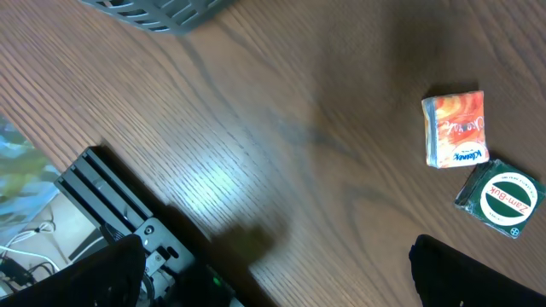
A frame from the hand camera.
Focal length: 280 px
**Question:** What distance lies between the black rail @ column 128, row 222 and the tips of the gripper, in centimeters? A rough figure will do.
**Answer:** roughly 27 centimeters

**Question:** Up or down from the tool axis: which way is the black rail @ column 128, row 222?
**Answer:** down

